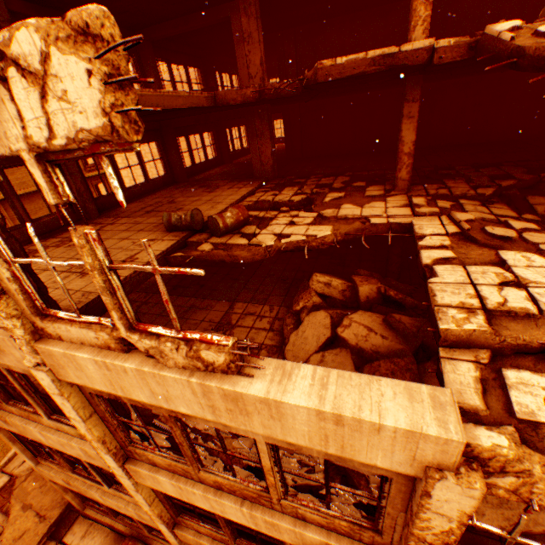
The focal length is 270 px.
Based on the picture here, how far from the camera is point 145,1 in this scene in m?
8.07

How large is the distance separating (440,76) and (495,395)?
28.7ft

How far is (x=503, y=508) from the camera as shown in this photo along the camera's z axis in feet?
11.7

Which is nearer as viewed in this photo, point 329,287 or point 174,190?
point 329,287

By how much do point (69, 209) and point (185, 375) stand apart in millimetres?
8703

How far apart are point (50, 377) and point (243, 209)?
4.83 metres

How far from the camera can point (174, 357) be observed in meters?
2.82

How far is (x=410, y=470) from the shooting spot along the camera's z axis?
235 centimetres

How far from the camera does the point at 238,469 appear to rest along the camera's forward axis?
14.2ft

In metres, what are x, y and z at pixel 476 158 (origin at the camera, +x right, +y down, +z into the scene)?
(7.46, -4.16, 9.97)

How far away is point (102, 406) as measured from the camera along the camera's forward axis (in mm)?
4355

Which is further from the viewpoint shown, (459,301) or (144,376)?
(459,301)

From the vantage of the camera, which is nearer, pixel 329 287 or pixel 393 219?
pixel 393 219

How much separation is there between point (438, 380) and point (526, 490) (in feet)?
3.54

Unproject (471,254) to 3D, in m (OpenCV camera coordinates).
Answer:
(3.34, -0.31, 4.58)

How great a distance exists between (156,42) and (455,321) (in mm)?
14892

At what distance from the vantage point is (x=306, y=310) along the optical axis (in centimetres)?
705

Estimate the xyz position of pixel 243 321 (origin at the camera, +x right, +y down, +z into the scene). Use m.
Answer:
(-0.89, 1.49, 8.27)

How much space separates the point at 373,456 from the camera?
2.41 metres

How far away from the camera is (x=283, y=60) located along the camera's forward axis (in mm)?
13531

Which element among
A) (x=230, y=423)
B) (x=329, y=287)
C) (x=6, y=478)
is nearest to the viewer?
(x=230, y=423)

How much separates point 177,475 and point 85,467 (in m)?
4.40

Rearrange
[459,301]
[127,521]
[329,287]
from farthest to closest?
[127,521], [329,287], [459,301]
